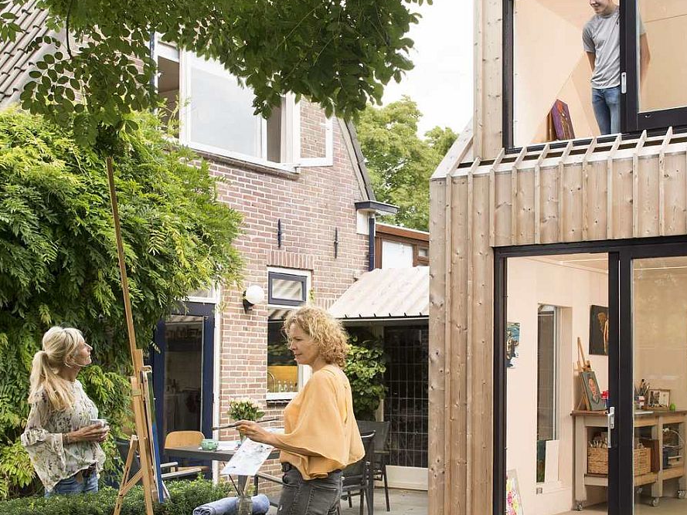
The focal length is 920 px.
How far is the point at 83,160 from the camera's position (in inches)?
305

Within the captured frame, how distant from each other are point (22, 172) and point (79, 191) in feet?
1.40

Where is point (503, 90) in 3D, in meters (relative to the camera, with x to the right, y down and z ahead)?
(1.56, -1.62, 8.93)

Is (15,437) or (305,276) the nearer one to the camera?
(15,437)

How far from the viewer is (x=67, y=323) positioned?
7.76 m

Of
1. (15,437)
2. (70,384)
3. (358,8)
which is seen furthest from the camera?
(15,437)

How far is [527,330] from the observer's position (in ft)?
28.9

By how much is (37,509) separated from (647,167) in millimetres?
5317

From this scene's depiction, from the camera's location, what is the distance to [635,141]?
801 centimetres

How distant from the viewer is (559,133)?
8.98m

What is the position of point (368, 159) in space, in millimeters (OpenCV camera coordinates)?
(1007, -3721, 35617)

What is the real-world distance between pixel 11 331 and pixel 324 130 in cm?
689

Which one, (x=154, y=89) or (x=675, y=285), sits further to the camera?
(x=675, y=285)

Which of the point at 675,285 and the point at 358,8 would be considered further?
the point at 675,285

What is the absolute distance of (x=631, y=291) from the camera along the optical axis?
764 centimetres

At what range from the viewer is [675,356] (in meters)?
7.40

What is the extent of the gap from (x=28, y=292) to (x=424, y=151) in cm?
2925

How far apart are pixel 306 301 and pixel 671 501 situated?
6779mm

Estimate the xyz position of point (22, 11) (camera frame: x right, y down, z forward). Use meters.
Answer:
(-3.91, -3.01, 12.22)

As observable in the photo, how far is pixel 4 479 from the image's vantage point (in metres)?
7.49

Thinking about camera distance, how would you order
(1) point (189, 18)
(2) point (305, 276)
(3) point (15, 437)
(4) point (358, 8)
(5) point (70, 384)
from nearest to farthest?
(4) point (358, 8), (1) point (189, 18), (5) point (70, 384), (3) point (15, 437), (2) point (305, 276)

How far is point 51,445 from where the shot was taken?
6.26 meters

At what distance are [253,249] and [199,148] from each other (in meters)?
1.52
